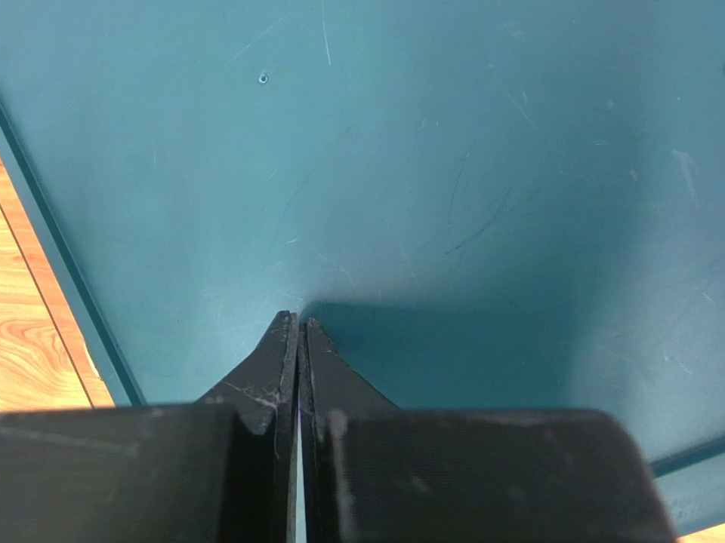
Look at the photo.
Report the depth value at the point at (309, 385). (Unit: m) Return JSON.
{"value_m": 0.091}
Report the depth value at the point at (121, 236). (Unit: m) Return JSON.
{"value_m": 0.172}
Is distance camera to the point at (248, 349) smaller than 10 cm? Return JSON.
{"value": false}
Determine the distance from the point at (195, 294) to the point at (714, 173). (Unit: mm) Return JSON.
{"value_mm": 146}
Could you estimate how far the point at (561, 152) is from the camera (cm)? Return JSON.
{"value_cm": 12.7}
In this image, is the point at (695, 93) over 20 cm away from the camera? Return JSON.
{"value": false}
